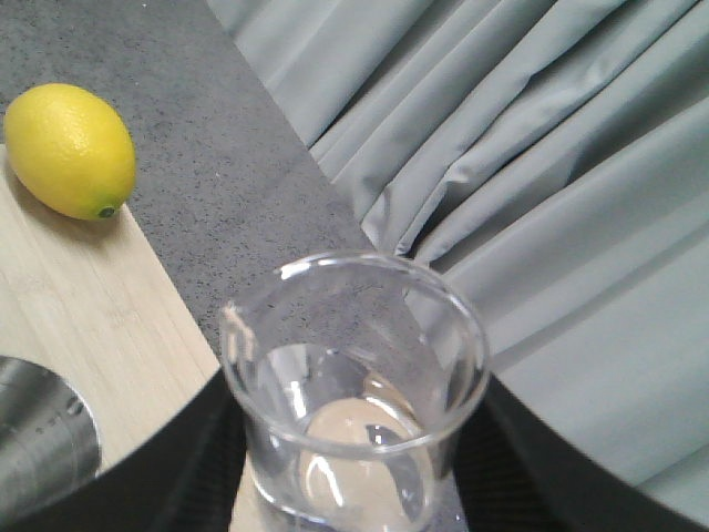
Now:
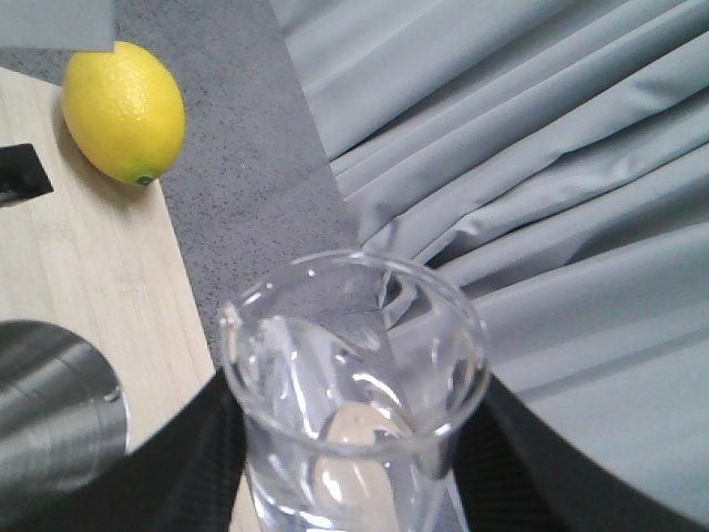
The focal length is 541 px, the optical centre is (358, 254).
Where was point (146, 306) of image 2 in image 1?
[143, 333]
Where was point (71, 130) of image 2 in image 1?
[23, 182]
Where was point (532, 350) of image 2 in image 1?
[553, 281]
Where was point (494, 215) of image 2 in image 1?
[480, 156]
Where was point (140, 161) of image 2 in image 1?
[96, 194]
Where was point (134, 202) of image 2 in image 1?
[108, 236]
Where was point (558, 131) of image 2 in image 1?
[522, 54]
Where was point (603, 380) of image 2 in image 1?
[632, 292]
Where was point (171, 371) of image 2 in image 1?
[183, 389]
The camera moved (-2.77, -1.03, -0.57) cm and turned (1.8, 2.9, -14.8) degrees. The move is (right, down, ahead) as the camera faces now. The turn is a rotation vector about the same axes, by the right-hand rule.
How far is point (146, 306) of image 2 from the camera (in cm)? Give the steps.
Same point in image 1: (143, 333)
Lens distortion: small
Corrected for the turn = (143, 333) rotated by (-1.8, -2.9, 14.8) degrees = (94, 289)
Parallax in x = 94 - 146 = -52 px
Pixels from centre = 94 - 358 = -264 px
Depth = (focal length * move right - pixels from centre * move ahead) / parallax = (541 * (-2.77) - (-264) * (-0.57)) / (-52) = (-1498.57 - 150.48) / (-52) = -1649.05 / (-52) = 31.7 cm
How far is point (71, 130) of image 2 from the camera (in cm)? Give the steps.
Same point in image 1: (23, 182)
Lens distortion: small
Corrected for the turn = (23, 182) rotated by (-1.8, -2.9, 14.8) degrees = (15, 108)
Parallax in x = 15 - 71 = -56 px
Pixels from centre = 15 - 358 = -343 px
Depth = (focal length * move right - pixels from centre * move ahead) / parallax = (541 * (-2.77) - (-343) * (-0.57)) / (-56) = (-1498.57 - 195.51) / (-56) = -1694.08 / (-56) = 30.3 cm
